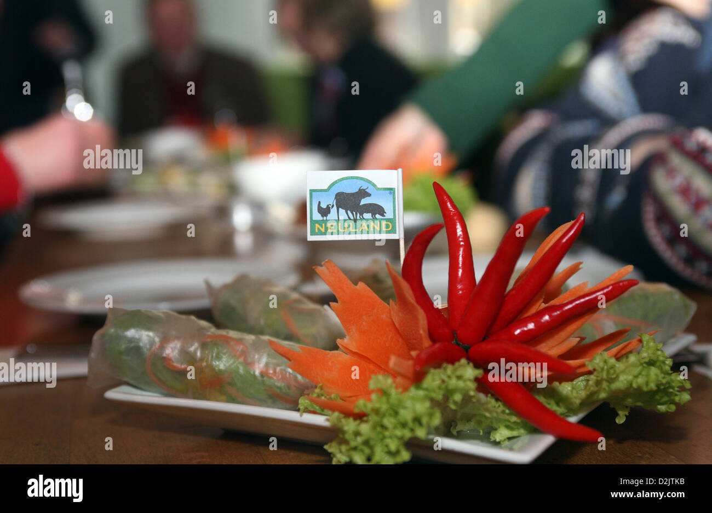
**Question:** Can the hand, opened 3 inches, get around the rice paper wrapper at (191, 360)?
**Answer:** yep

**Question:** Quick question, how long is the curly green lettuce at (488, 411) in inches? Round it.
**Answer:** 6 inches

**Question:** Give the 3D distance separating the red chili pepper at (560, 313) and the orange carrot slice at (330, 368). Use inches. Round it.
**Answer:** 4 inches

